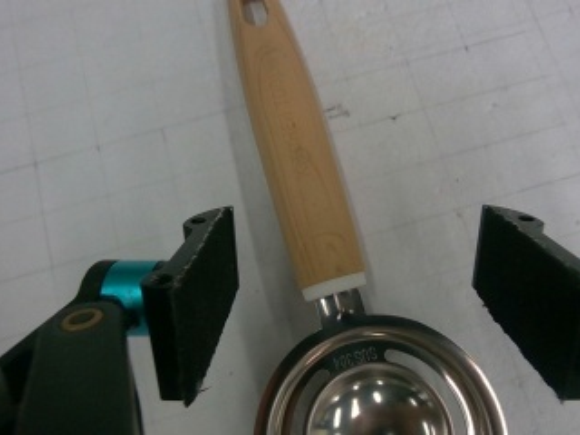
Straight-line distance, the spot at pixel x=53, y=232 to the spoon at x=298, y=182? Roughly is fine.
Answer: They're about 92mm apart.
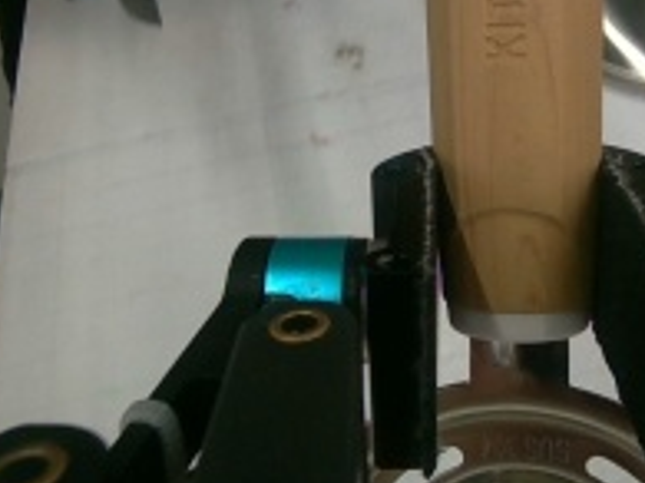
Straight-line distance, the spot at pixel x=114, y=104 to the spot at pixel x=468, y=77? Roughly is fine.
Answer: They're about 309mm apart.
